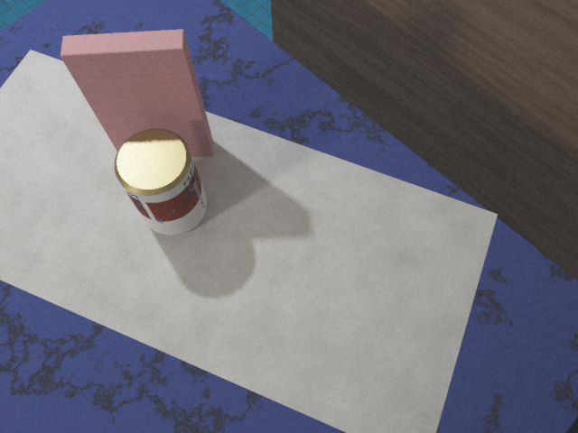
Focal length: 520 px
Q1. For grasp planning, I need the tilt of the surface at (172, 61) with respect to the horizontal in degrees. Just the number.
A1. 90

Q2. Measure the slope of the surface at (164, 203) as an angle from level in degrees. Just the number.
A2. 90

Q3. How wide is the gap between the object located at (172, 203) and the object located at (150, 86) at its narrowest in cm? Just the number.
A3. 2.7

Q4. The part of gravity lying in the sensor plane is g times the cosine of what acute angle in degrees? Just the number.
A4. 66

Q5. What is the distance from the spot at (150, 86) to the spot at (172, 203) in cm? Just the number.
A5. 11.4

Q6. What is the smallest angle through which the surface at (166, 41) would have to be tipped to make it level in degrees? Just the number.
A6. 0

